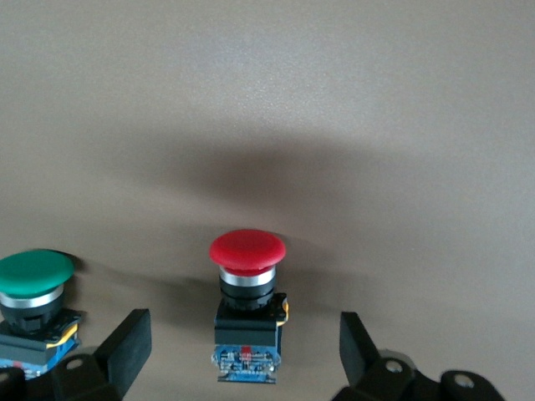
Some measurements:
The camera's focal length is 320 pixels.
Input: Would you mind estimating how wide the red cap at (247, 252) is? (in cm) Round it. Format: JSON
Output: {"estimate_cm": 4}
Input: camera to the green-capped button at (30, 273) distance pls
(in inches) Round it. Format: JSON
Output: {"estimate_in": 7}
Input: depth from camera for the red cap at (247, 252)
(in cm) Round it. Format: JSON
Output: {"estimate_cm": 16}
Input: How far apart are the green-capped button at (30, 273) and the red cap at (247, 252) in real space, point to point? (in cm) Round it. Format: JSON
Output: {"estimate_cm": 12}
